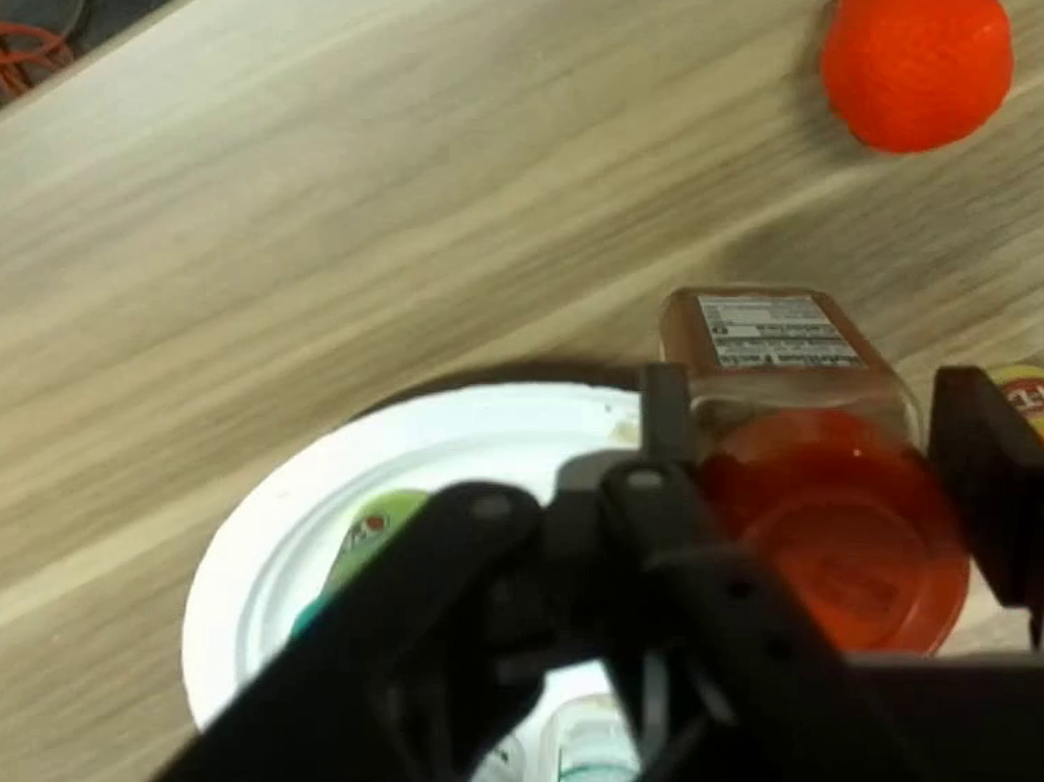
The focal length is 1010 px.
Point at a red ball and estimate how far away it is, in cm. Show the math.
Location: (918, 44)
Edges: (824, 85), (1009, 24)
Span in pixels = √((1009 - 824)² + (85 - 24)²) = 195 px
Physical span ≈ 4.3 cm
Depth = focal length · physical span / span in pixels = 1010 · 4.3 / 195 = 22.3 cm
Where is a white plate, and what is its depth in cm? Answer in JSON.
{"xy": [488, 431], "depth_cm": 28.7}
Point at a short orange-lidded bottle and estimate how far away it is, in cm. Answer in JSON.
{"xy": [820, 487], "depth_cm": 14.7}
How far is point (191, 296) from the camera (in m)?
0.289
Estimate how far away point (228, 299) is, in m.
0.289
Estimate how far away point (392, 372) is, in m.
0.299
